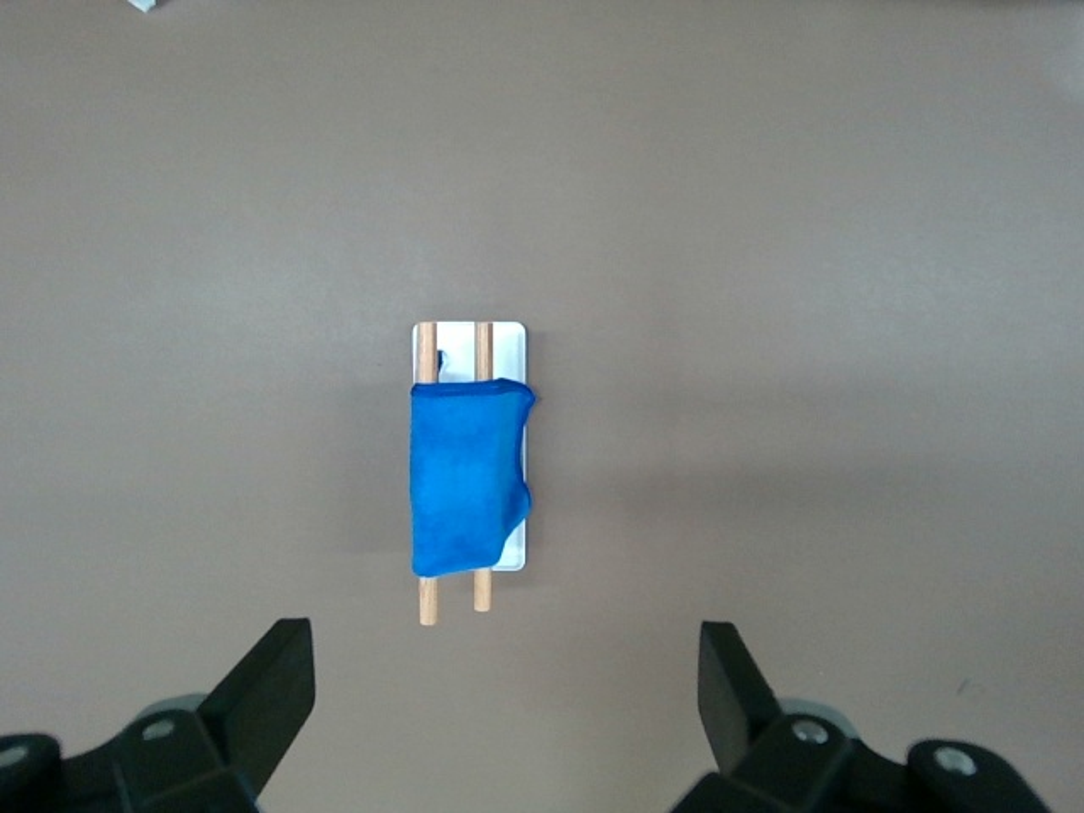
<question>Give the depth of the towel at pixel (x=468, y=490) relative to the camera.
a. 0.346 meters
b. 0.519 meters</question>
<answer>b. 0.519 meters</answer>
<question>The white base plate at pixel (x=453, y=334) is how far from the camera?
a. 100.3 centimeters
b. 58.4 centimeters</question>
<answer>b. 58.4 centimeters</answer>
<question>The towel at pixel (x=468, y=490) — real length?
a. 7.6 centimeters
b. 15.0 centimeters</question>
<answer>b. 15.0 centimeters</answer>
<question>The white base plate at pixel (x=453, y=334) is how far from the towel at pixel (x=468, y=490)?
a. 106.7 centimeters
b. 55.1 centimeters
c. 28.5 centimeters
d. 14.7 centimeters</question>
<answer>d. 14.7 centimeters</answer>
